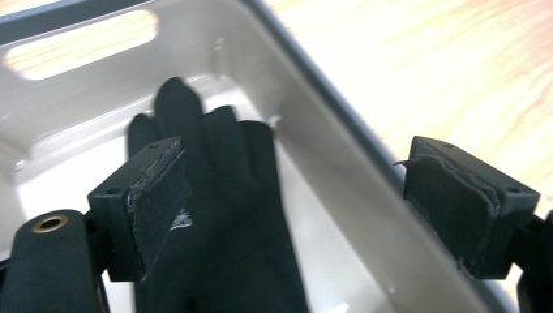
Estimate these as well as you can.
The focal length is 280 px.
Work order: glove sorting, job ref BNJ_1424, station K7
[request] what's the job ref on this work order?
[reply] BNJ_1424
[request] What's the camera depth reading for point x=25, y=42? Roughly is fine.
[reply] 15 centimeters
[request] In three-dimensional space, how far apart are point x=412, y=249 and the black fabric glove @ x=228, y=215? Roughly is fine.
[reply] 12 centimeters
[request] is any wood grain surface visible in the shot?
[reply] Yes, there's a light wood grain surface in view.
[request] Tell me how far into the scene point x=238, y=266 sits, measured from the camera. Roughly is fine.
[reply] 19 centimeters
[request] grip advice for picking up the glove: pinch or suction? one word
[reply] Pinch
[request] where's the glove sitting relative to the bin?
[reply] The glove is lying inside the grey bin.
[request] Please verify whether the lens is less than 10 centimeters from the black fabric glove @ x=228, y=215.
[reply] Nope
